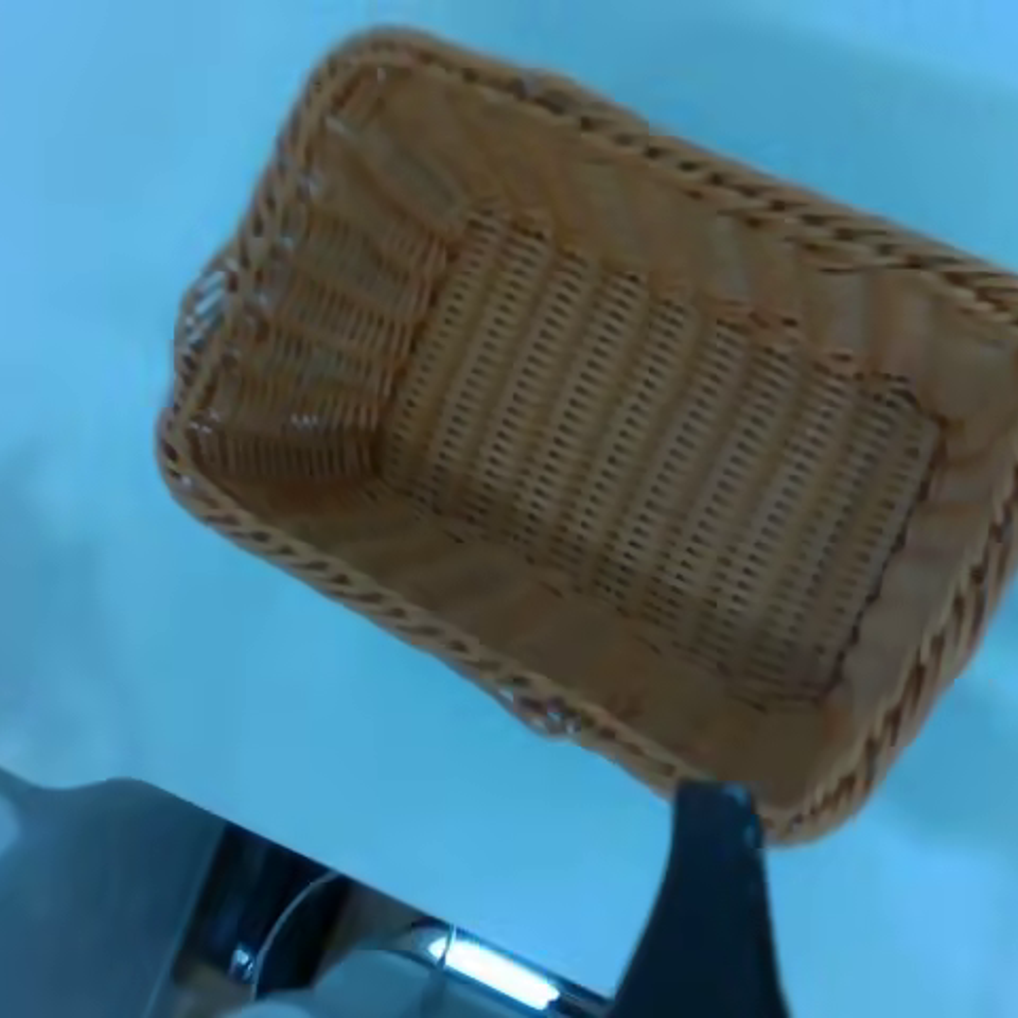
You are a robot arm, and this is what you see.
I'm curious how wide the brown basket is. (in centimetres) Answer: About 20.3 centimeters
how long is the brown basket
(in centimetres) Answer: About 31.5 centimeters
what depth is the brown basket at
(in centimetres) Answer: About 56.7 centimeters
